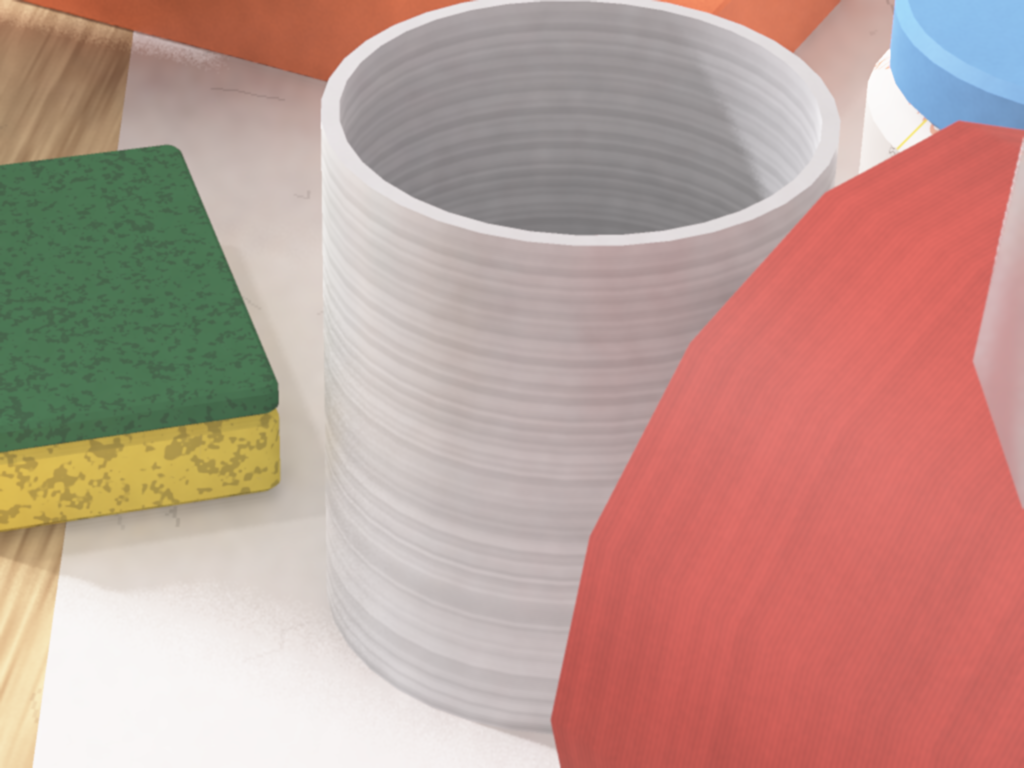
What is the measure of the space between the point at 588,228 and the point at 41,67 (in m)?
0.20

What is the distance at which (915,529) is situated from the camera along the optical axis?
310 millimetres

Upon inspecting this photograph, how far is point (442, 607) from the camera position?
20.03 inches

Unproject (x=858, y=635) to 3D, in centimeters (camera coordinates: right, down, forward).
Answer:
(3.5, 2.6, 31.1)

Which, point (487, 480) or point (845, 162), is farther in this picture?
point (845, 162)

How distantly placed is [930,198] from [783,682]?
0.06 m

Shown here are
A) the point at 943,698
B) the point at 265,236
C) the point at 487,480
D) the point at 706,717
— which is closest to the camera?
the point at 943,698

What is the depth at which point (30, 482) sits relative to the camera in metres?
0.55

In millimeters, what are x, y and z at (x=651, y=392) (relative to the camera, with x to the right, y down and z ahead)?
(22, 1, 479)

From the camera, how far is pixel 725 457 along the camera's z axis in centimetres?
32.4

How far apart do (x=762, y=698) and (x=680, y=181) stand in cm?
23.7

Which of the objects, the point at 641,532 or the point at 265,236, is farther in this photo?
the point at 265,236

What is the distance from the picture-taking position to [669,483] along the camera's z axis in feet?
1.07

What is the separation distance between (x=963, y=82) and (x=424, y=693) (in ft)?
0.46

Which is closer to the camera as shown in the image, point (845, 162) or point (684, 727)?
point (684, 727)

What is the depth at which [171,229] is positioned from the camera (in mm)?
604

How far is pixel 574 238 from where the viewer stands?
464 millimetres

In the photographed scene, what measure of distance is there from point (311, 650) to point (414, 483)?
5.1cm

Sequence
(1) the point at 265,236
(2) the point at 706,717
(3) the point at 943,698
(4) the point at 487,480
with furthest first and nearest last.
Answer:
(1) the point at 265,236
(4) the point at 487,480
(2) the point at 706,717
(3) the point at 943,698

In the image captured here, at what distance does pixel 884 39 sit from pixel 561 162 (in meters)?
0.21

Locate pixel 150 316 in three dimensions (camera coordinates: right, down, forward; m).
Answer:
(-0.069, -0.013, 0.577)

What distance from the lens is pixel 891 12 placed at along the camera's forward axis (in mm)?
744

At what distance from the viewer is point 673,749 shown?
32.9 centimetres
